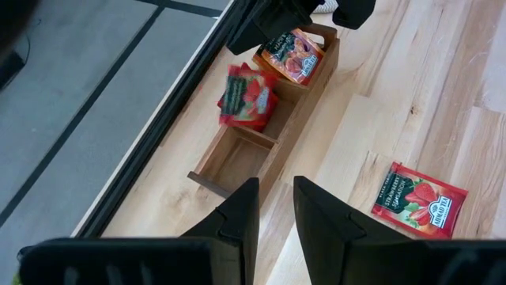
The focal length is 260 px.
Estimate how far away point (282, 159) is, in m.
0.31
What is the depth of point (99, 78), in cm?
179.0
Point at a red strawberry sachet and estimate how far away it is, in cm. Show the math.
Position in the image: (419, 203)
Edge pixels: (408, 230), (430, 177)
Size in the image = sqrt((430 - 408)^2 + (230 - 177)^2) = 57 px
Real size: about 6.3 cm
Depth = focal length * real size / size in the image = 260 * 6.3 / 57 = 28.7 cm
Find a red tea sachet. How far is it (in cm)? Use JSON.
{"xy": [288, 56], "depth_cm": 31.5}
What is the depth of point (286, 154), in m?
0.32
